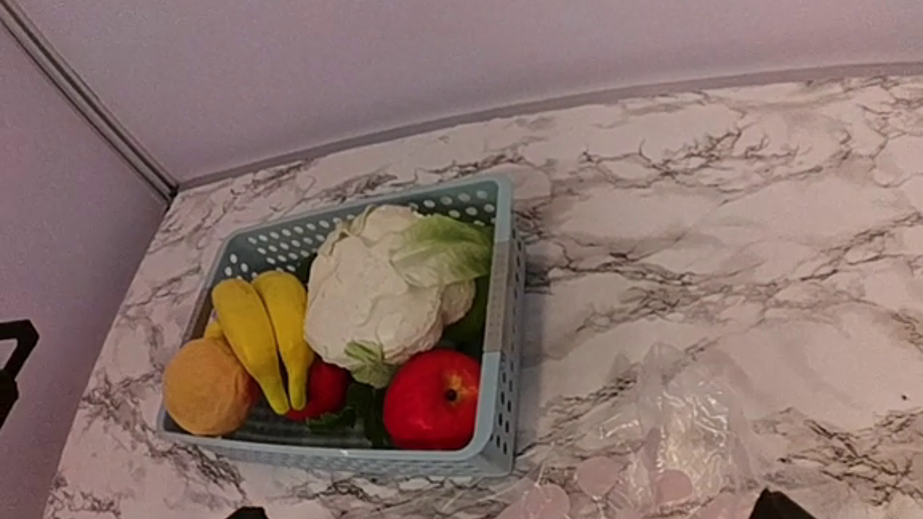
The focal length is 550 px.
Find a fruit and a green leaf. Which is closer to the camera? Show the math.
Fruit: at (282, 293), depth ≈ 38.0 cm
Green leaf: at (443, 250), depth ≈ 34.1 cm
Depths: 34.1 < 38.0
Closer: green leaf
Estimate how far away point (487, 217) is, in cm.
43.4
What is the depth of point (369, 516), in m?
0.370
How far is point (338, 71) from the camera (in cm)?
60.3
